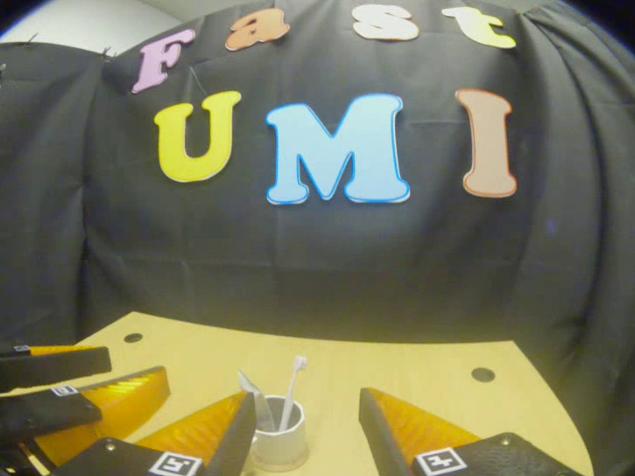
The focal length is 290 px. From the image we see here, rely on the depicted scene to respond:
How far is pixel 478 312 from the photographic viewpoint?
62.9 cm

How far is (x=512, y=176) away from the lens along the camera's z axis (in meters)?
0.56

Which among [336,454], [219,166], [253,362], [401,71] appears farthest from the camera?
[219,166]

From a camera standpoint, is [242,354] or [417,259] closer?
[242,354]

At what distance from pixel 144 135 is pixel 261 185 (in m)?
0.51

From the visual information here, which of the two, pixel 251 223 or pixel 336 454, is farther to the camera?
pixel 251 223

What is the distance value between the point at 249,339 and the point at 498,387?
0.59 meters

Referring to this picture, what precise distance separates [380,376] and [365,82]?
0.79m

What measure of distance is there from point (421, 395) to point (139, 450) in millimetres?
501

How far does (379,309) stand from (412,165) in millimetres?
412

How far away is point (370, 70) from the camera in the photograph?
24.62 inches

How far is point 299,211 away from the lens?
71.7 cm

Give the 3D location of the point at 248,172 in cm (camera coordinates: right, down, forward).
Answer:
(-18.7, -20.7, 74.0)

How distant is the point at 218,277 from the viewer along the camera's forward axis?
79.4cm

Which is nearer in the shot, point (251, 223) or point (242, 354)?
point (242, 354)

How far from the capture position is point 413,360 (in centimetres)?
54.0

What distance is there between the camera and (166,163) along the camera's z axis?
2.570ft

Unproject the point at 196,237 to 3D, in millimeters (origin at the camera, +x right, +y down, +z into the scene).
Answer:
(-363, -8, 794)

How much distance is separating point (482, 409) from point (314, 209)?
0.62m

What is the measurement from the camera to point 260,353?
1.897 feet

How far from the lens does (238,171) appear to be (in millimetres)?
745

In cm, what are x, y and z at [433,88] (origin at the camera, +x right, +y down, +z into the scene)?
(30.0, -44.8, 58.8)

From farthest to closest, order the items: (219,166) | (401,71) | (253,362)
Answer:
1. (219,166)
2. (401,71)
3. (253,362)
